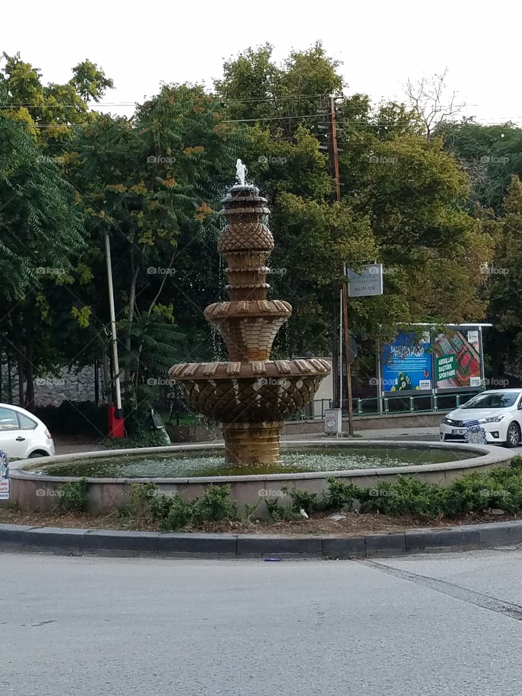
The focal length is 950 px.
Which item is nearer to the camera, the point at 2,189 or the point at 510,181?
the point at 2,189

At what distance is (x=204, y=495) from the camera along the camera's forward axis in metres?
10.0

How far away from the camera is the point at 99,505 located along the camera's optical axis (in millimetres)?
10725

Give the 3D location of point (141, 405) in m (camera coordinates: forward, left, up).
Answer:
(25.27, 3.16, -1.52)

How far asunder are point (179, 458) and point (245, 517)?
4910 millimetres

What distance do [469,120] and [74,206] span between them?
32925 millimetres

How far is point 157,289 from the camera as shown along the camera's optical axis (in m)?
27.5

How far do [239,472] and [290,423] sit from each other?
17116 millimetres

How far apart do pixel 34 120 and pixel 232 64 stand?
774 centimetres

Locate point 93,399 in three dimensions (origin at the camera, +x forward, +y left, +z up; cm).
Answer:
(4044, 711, -217)

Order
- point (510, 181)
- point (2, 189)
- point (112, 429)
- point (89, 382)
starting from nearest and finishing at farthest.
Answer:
1. point (2, 189)
2. point (112, 429)
3. point (89, 382)
4. point (510, 181)

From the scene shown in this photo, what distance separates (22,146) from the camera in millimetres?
20040

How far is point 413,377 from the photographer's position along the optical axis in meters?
33.8

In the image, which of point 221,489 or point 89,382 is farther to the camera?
point 89,382

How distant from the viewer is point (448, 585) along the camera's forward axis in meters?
7.75

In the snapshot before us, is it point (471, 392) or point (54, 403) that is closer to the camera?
point (471, 392)

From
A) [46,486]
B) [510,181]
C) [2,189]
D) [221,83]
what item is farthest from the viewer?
[510,181]

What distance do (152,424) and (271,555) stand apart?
1605 cm

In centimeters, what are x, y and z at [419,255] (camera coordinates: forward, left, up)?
(3063, -510, 298)

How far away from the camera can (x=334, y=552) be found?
921cm

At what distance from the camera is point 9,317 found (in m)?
27.4

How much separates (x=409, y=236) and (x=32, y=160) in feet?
45.1

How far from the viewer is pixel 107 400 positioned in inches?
1205
